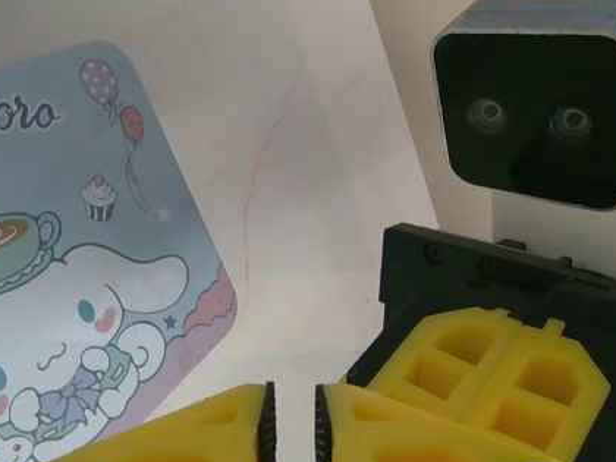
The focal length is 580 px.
Question: In three-dimensional space, how far apart are the spot at (326, 401) and the spot at (115, 160), in cm? Digits only.
Answer: 15.1

Question: The spot at (151, 313) is how far from the camera, in cm? Digits only.
Answer: 21.4

Question: Is the spot at (326, 401) nearer the camera than the spot at (6, 220) is? (Y/N)
Answer: Y

Question: Say which is nearer to the lens: the spot at (231, 143) or the spot at (115, 160).
Answer: spot at (115, 160)

